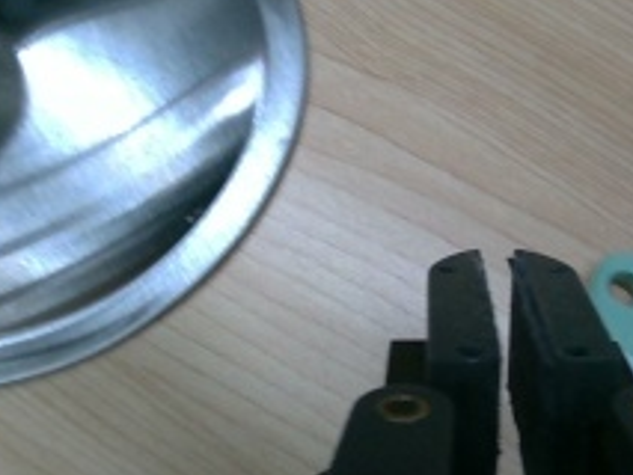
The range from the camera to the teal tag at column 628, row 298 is 13.2 centimeters.
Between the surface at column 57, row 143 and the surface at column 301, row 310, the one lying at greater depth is the surface at column 57, row 143.
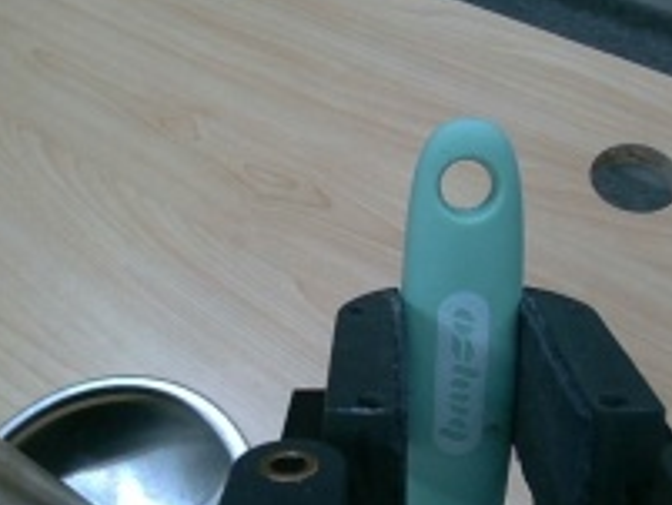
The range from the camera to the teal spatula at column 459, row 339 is 9.8 centimeters.
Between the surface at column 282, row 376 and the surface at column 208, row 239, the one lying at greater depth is the surface at column 208, row 239.
